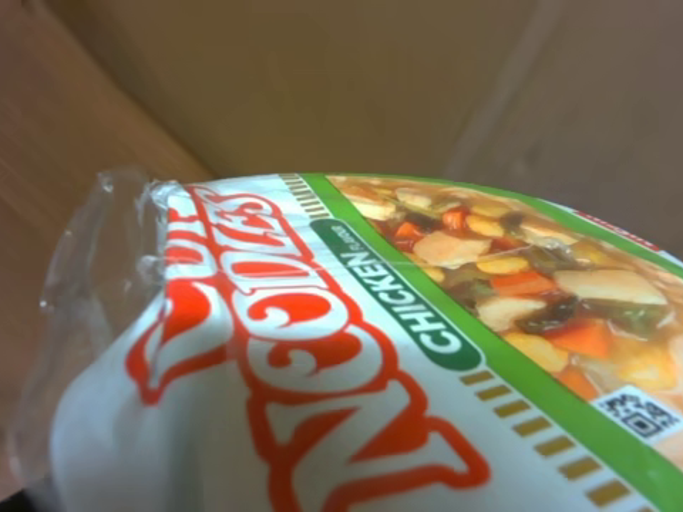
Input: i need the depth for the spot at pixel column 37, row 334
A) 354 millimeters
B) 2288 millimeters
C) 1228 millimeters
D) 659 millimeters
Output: A
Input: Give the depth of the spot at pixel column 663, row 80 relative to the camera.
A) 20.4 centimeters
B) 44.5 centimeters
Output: A
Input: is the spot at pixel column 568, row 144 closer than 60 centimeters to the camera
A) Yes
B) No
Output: A
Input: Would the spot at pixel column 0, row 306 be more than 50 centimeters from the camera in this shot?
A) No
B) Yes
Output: A
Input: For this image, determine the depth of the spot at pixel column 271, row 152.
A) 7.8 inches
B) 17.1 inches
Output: B
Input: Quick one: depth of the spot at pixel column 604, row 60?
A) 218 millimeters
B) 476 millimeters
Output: A
